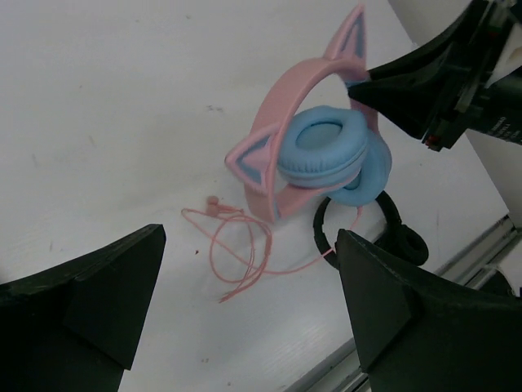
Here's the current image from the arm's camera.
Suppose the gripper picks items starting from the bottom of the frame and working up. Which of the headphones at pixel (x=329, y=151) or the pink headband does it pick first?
the headphones
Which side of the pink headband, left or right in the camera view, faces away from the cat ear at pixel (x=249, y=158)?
right
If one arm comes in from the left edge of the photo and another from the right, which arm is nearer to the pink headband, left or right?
right
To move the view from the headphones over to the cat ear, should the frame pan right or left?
left
